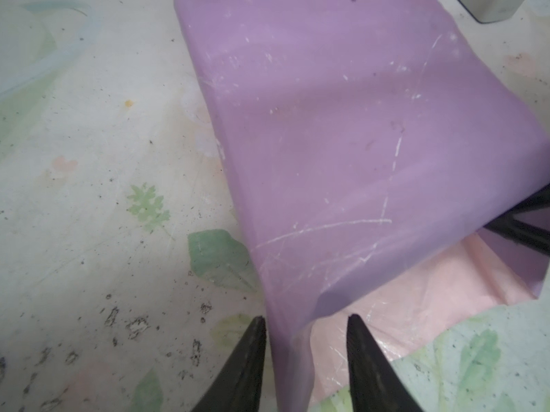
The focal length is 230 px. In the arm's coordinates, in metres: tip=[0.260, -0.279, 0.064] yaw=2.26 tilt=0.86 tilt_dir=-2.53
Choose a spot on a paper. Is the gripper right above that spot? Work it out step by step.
Paper: pixel (342, 143)
Spot straight below the gripper: (297, 321)
Gap right in the image ≈ 0.013 m
Gap up in the image ≈ 0.067 m
Image right, in the arm's axes = (cos(yaw), sin(yaw)) = (cos(2.26), sin(2.26)) = (-0.636, 0.772)
Image up, in the arm's axes = (-sin(yaw), cos(yaw)) = (-0.772, -0.636)
Move = gap right * image right + gap up * image up = 0.013 * (-0.636, 0.772) + 0.067 * (-0.772, -0.636) = (-0.060, -0.033) m
New position = tip + move = (0.260, -0.279) + (-0.060, -0.033) = (0.200, -0.312) m
Length of the move = sqrt((-0.060)^2 + (-0.033)^2) = 0.068 m
Lined up (within 0.02 m)? 0.068 >= 0.02, so no
